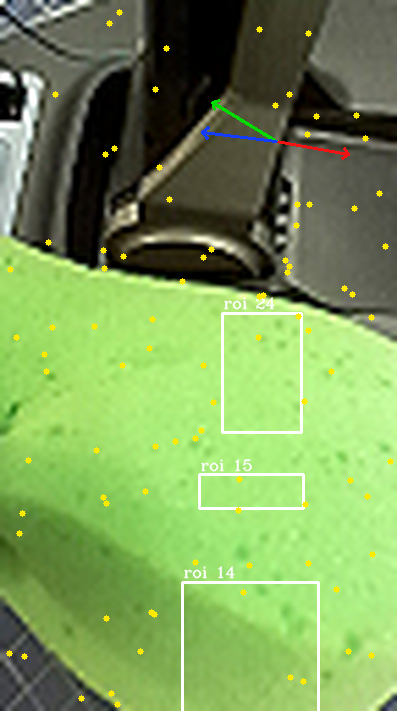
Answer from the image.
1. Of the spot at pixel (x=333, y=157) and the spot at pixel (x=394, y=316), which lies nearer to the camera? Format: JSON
{"answer": "spot at pixel (x=394, y=316)"}
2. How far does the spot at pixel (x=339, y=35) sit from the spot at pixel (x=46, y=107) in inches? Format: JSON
{"answer_in": 10.9}
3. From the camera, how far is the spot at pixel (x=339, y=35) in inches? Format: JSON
{"answer_in": 18.0}
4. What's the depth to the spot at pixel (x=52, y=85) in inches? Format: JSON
{"answer_in": 18.1}
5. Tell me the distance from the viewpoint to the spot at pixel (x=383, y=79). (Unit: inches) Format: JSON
{"answer_in": 17.5}
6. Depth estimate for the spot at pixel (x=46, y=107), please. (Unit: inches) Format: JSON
{"answer_in": 17.8}
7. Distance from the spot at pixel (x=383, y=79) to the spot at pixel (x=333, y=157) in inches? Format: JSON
{"answer_in": 2.9}
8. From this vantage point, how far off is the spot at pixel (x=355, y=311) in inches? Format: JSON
{"answer_in": 16.5}
